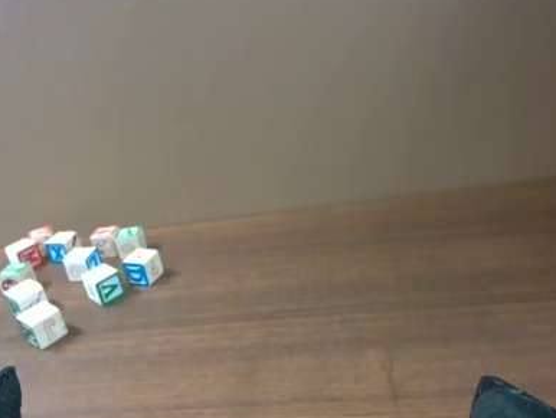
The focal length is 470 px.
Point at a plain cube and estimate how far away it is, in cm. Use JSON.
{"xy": [41, 320], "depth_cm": 43.4}
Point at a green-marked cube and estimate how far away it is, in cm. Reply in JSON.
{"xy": [101, 280], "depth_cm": 48.4}
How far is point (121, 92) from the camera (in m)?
0.58
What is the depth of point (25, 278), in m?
0.54
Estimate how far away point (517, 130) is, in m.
0.58
